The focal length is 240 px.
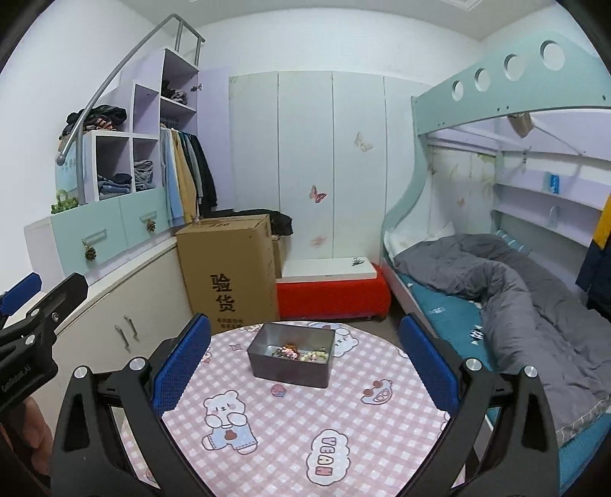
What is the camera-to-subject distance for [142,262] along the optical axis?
834 millimetres

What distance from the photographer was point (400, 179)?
1.616m

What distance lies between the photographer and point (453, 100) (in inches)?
35.51

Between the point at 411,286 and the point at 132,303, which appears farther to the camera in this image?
the point at 411,286

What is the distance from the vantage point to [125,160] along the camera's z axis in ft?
2.649

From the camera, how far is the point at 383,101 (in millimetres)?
1431

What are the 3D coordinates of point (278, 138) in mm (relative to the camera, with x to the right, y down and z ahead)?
(-184, -786, 1546)

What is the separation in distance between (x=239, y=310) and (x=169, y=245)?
494 mm

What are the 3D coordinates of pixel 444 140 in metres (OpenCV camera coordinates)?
(1.088, -0.847, 1.466)

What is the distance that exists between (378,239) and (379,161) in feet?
1.961

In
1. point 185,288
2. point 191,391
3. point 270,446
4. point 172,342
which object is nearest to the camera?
point 172,342

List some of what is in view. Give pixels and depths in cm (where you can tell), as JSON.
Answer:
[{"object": "table", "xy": [306, 421], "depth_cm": 29.8}, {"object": "jewelry", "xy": [296, 354]}, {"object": "grey quilt", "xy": [508, 291]}]

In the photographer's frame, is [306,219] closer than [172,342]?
No

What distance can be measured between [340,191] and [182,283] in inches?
47.67

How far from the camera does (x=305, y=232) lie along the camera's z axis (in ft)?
5.798

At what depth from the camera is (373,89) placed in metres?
1.405

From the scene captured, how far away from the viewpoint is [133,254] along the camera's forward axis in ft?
2.862

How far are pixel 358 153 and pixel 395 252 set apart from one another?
74.8cm
